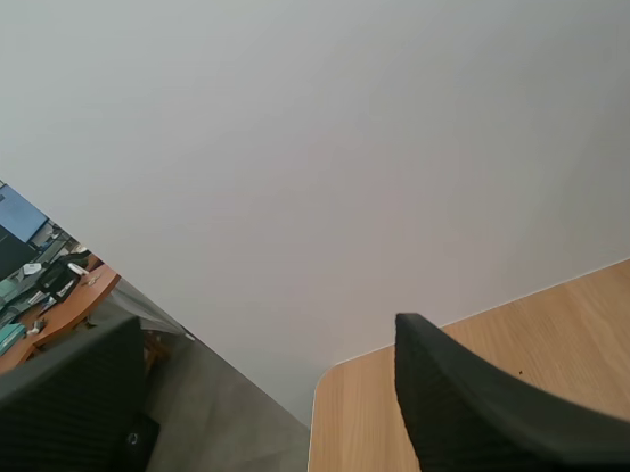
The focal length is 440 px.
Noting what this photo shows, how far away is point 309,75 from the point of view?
0.470m

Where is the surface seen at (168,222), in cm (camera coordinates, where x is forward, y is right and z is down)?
(59.6, -19.8, -1.9)

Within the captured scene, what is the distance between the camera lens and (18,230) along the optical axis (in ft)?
8.744

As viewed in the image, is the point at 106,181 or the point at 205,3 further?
the point at 106,181

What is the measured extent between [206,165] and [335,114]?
0.171m

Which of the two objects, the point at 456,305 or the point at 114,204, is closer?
the point at 114,204

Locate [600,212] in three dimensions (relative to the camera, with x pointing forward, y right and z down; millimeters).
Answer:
(550, 359, -30)

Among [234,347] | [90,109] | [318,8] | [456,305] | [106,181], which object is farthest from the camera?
[234,347]

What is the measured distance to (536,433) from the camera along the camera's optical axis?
56mm

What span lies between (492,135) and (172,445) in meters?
2.133

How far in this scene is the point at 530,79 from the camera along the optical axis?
0.458 metres

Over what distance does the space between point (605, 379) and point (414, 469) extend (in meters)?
0.249

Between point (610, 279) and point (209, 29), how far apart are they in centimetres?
58.7

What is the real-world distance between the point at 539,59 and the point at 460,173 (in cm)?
14.7

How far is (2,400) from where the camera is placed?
7.1 cm

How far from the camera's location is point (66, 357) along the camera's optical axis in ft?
0.290

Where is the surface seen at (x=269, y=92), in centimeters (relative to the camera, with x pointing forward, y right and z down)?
(48.3, -5.0, -15.8)

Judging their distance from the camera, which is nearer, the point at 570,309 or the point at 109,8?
the point at 109,8

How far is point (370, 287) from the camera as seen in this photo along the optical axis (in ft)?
2.136

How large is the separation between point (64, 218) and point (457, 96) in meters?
0.529

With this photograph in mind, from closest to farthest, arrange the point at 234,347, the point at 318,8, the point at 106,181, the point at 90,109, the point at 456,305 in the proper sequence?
1. the point at 318,8
2. the point at 90,109
3. the point at 106,181
4. the point at 456,305
5. the point at 234,347

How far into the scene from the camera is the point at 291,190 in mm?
558

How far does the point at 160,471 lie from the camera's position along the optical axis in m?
2.021
